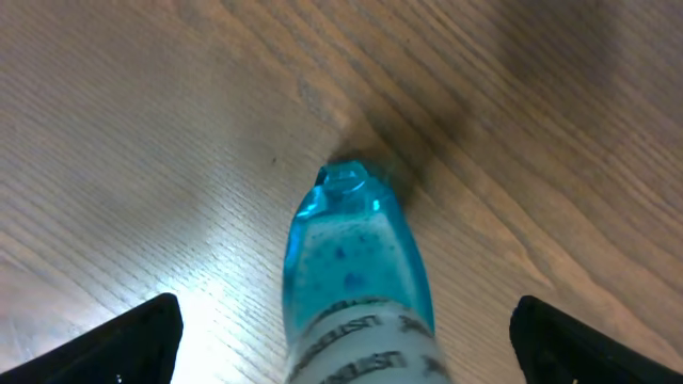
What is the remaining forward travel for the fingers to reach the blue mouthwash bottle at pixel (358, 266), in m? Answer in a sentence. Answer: For the fingertips to be even with the blue mouthwash bottle at pixel (358, 266), the arm must advance 0.042 m.
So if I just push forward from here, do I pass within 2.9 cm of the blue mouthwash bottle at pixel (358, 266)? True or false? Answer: true
